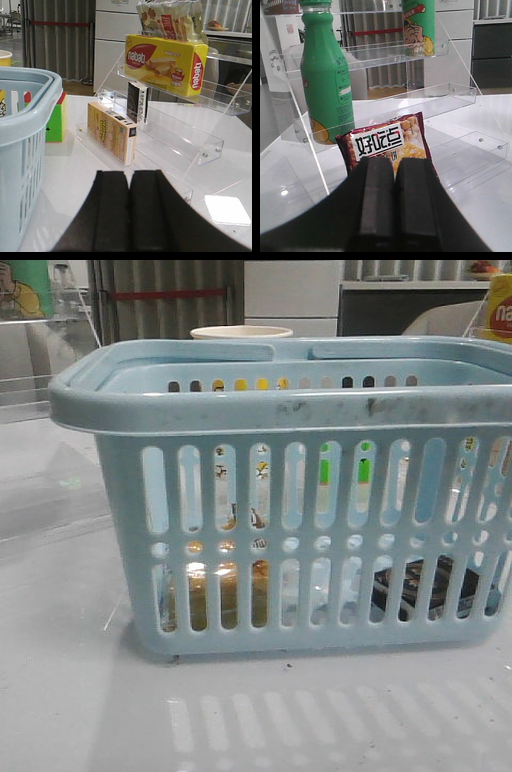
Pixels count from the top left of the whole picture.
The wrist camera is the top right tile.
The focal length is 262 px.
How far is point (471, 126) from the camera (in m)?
0.679
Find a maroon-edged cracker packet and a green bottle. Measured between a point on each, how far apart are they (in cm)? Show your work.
Maroon-edged cracker packet: at (385, 140), depth ≈ 37.7 cm
Green bottle: at (326, 80), depth ≈ 35.8 cm
Offset in the image plane ≈ 11.5 cm
Depth offset = 37.7 − 35.8 = 1.9 cm
Distance = √(offset in the image plane² + depth offset²) = √(11.5² + 1.9²) = 11.7 cm
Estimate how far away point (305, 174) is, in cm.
51.1
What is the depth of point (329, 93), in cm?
36.5
